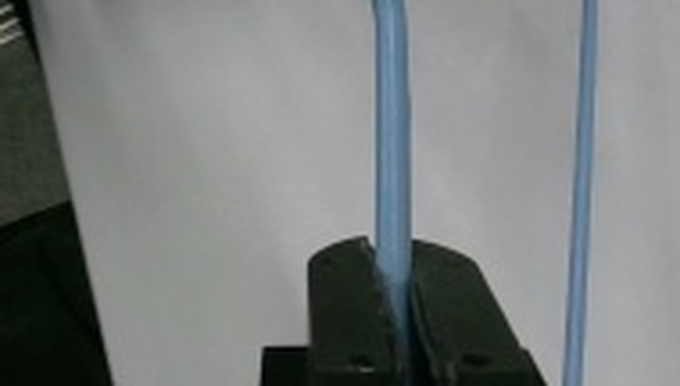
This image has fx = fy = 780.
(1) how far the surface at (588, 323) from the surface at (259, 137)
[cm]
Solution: 13.3 centimetres
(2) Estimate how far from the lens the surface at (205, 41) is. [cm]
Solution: 32.1 centimetres
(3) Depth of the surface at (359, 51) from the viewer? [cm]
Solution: 29.9 centimetres
